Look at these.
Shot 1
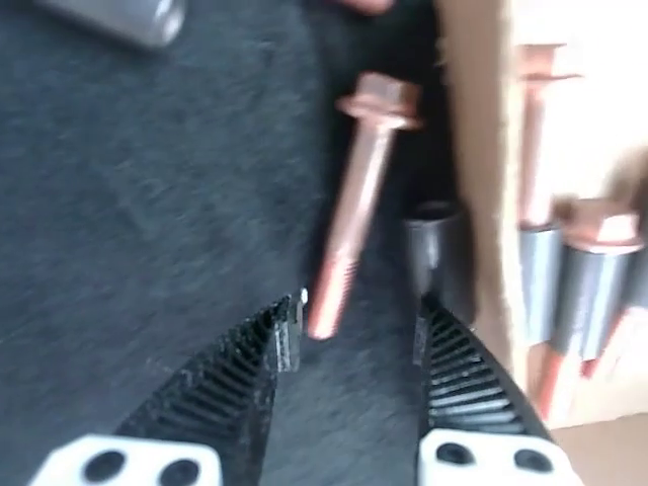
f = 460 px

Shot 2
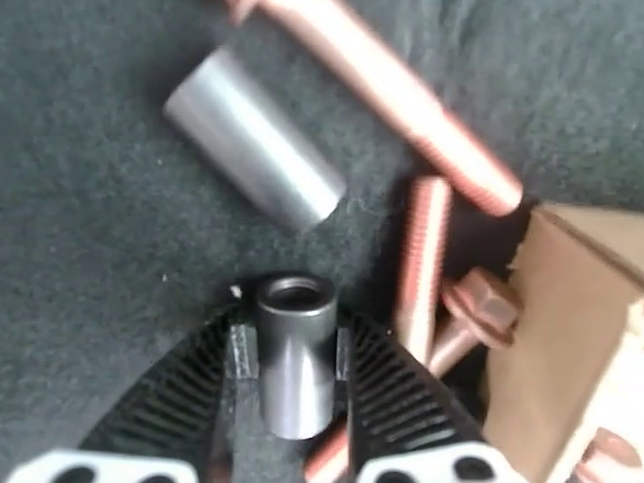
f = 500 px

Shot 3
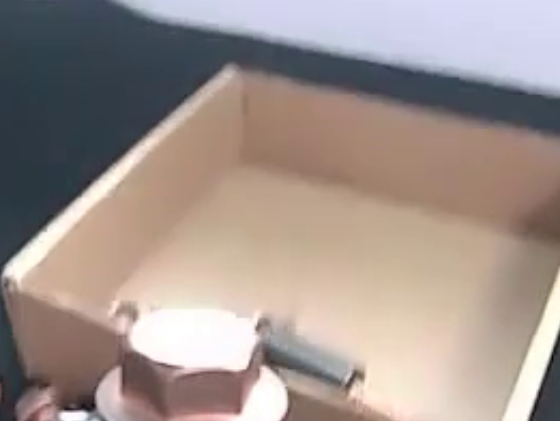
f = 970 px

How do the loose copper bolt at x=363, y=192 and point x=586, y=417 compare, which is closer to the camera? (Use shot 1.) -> Closer: the loose copper bolt at x=363, y=192
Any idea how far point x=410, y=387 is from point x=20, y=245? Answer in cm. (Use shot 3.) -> Straight line: 17.5 cm.
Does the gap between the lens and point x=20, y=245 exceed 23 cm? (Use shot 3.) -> yep
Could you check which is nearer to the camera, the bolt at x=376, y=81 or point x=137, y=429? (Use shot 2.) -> Point x=137, y=429, I think.
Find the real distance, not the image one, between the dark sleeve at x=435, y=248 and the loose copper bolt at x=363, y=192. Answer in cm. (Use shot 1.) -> About 2.7 cm apart.
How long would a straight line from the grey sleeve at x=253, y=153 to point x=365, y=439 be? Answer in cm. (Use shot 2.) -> About 5.9 cm apart.
